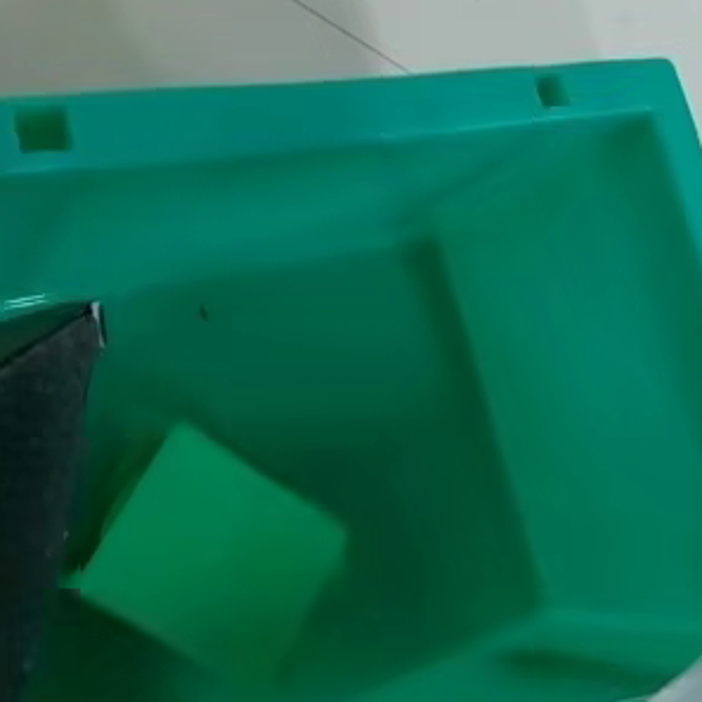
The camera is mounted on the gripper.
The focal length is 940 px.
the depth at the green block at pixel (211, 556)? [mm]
159
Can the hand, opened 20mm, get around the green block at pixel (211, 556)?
no
